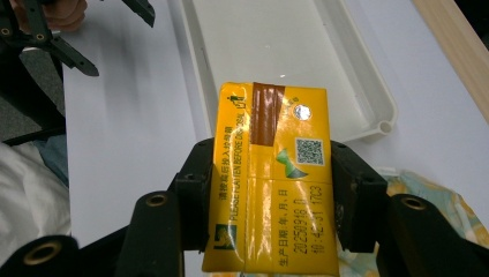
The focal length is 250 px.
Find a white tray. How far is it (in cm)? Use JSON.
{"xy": [287, 43], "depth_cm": 34.3}
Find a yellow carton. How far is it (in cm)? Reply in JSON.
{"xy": [272, 219], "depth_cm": 7.7}
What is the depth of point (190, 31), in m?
0.309
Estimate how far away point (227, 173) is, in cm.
8.2
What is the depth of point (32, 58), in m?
1.101
